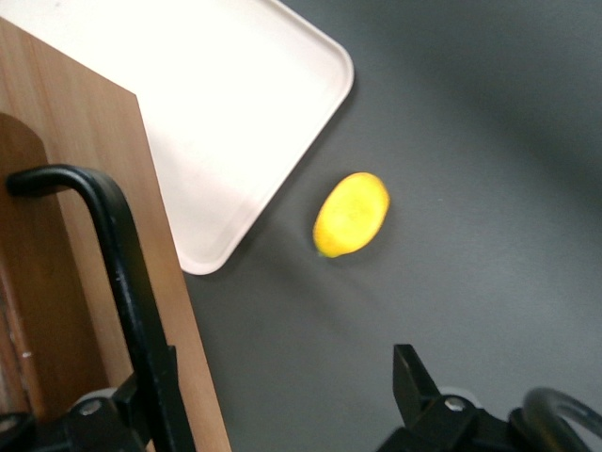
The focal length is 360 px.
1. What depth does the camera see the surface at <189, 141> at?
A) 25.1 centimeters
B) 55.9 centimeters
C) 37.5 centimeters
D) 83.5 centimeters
C
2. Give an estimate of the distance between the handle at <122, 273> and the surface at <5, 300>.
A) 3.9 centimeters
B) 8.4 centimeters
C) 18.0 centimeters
A
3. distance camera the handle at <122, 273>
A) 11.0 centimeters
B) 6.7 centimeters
A
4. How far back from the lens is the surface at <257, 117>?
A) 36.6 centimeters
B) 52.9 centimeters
A
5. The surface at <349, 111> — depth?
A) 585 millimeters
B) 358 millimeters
B
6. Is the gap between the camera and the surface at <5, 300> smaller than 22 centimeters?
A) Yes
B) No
A
